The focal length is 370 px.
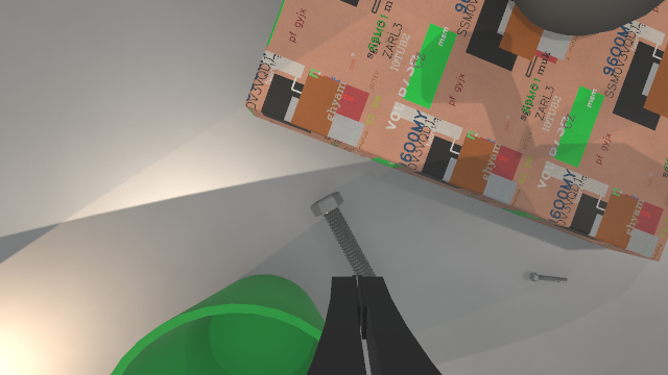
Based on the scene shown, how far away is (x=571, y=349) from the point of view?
22.2cm

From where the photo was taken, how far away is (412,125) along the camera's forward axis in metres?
0.176

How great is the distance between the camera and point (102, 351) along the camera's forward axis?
200 mm

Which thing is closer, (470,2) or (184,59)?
(470,2)

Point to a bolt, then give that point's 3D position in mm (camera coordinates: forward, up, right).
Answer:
[342, 232], at (196, -24, 5)

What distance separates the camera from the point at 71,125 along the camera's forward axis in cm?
19.4

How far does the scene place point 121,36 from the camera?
195 millimetres

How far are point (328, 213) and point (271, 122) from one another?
59 millimetres

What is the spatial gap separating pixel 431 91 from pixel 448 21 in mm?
34

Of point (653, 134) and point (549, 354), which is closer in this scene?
point (653, 134)

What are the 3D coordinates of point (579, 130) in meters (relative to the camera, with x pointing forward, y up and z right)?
(0.182, 0.028, 0.123)

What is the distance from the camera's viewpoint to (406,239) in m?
0.211

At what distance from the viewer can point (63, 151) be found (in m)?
0.194

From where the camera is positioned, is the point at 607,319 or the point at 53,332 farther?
the point at 607,319

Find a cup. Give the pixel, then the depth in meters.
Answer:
[234,333], 0.201 meters

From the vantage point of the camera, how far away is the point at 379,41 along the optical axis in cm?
17.3

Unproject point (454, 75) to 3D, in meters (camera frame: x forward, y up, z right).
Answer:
(0.176, 0.054, 0.058)

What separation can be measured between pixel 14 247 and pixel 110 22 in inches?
5.12
